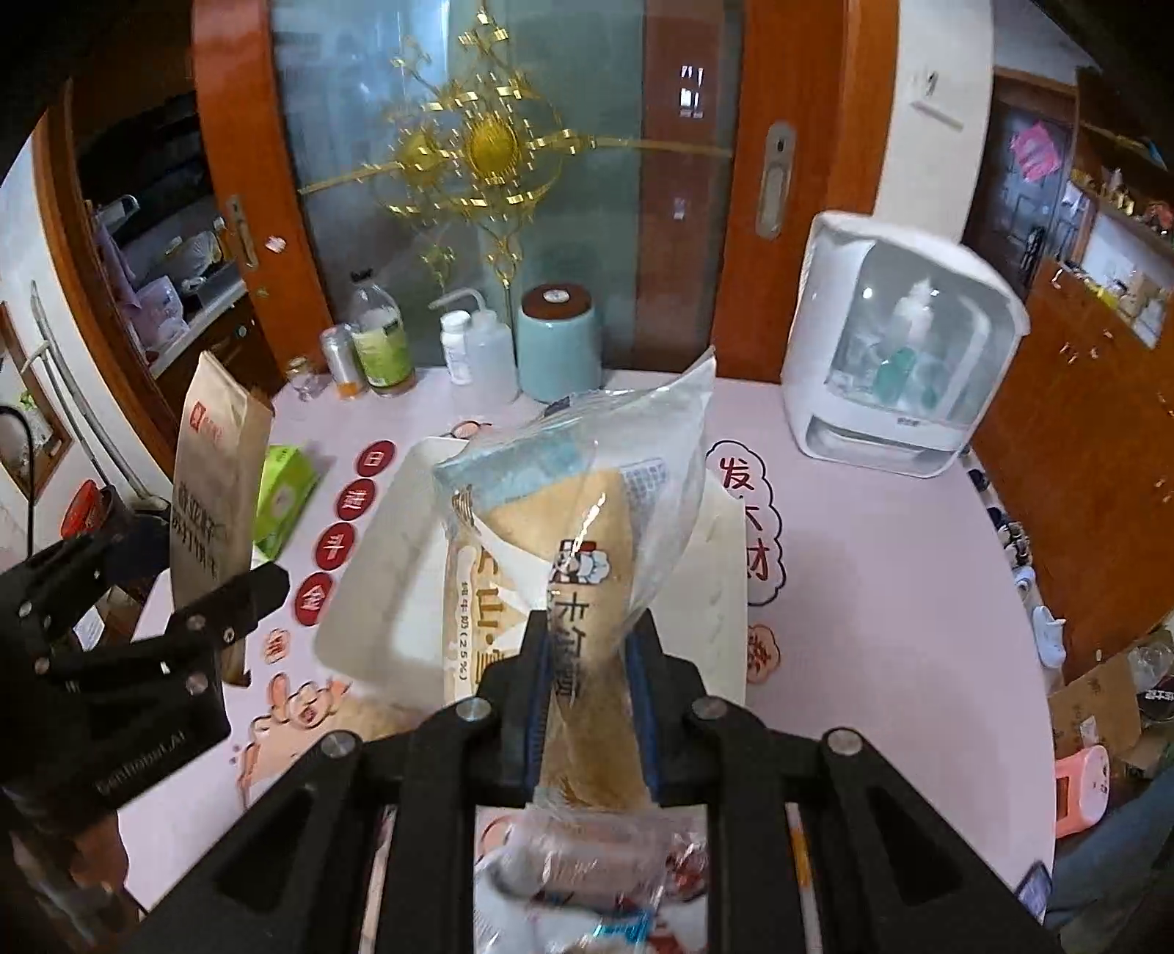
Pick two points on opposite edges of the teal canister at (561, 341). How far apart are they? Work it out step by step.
Real size ≈ 10.7 cm
Edge pixels: (516, 344), (601, 340)
Size in pixels = √((601 − 516)² + (344 − 340)²) = 85 px
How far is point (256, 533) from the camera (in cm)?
39.8
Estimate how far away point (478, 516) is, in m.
0.16
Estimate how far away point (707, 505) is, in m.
0.42
